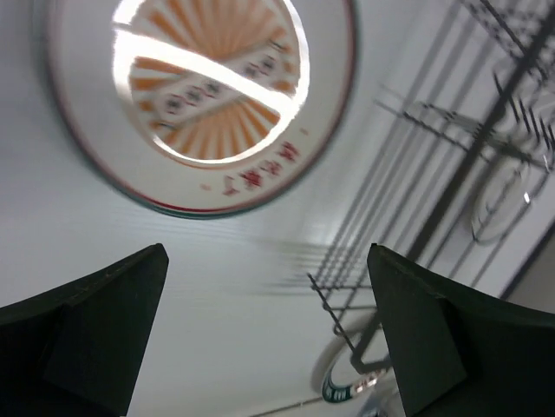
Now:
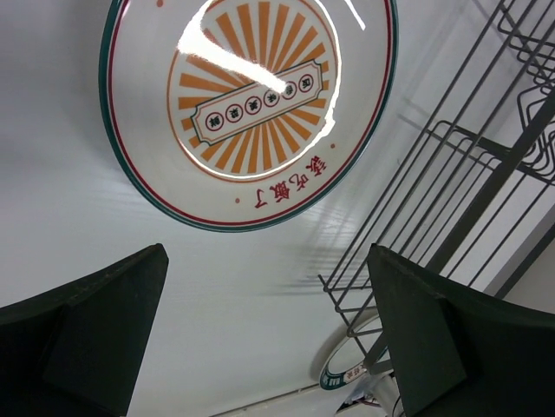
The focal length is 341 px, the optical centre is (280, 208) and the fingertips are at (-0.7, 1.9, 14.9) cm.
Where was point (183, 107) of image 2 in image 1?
[137, 88]
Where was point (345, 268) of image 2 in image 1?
[332, 267]
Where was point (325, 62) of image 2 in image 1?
[285, 44]
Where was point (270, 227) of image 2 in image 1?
[243, 216]
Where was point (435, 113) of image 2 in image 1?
[412, 97]
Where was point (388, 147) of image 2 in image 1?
[366, 134]
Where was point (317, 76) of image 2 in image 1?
[278, 57]
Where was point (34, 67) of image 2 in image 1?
out of view
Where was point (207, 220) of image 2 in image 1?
[173, 206]
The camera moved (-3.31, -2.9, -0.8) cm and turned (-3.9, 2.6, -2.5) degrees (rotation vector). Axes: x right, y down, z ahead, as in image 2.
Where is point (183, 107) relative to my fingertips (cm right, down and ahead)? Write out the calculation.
In image 1: (137, 88)
Lens distortion: small
Corrected for the turn = (137, 88) rotated by (3.9, -2.6, 2.5) degrees = (120, 52)
Disparity in x = 120 - 183 = -63 px
Pixels from centre = 120 - 280 = -160 px
Depth = (focal length * move right - pixels from centre * move ahead) / disparity = (341 * (-3.31) - (-160) * (-0.8)) / (-63) = (-1128.71 - 128) / (-63) = -1256.71 / (-63) = 19.9 cm
Right of the camera = (x - centre x) * depth / focal length = (183 - 280) * 19.9 / 341 = -5.7 cm
Down from the camera = (y - centre y) * depth / focal length = (107 - 208) * 19.9 / 341 = -5.9 cm
Offset = (right, down, depth) - fingertips = (-5.7, -5.9, 19.9) - (-0.7, 1.9, 14.9) = (-5.0, -7.8, 5.0) cm
Would the fingertips close on that exact spot? no
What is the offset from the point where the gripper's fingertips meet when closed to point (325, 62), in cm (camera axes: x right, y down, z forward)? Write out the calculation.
In image 1: (285, 44)
Lens distortion: small
Corrected for the turn = (285, 44) rotated by (3.9, -2.6, 2.5) degrees = (277, 14)
Disparity in x = 277 - 325 = -48 px
Pixels from centre = 277 - 280 = -3 px
Depth = (focal length * move right - pixels from centre * move ahead) / disparity = (341 * (-3.31) - (-3) * (-0.8)) / (-48) = (-1128.71 - 2.4) / (-48) = -1131.11 / (-48) = 23.6 cm
Right of the camera = (x - centre x) * depth / focal length = (325 - 280) * 23.6 / 341 = 3.1 cm
Down from the camera = (y - centre y) * depth / focal length = (62 - 208) * 23.6 / 341 = -10.1 cm
Offset = (right, down, depth) - fingertips = (3.1, -10.1, 23.6) - (-0.7, 1.9, 14.9) = (3.8, -12.0, 8.7) cm
Would the fingertips close on that exact spot? no
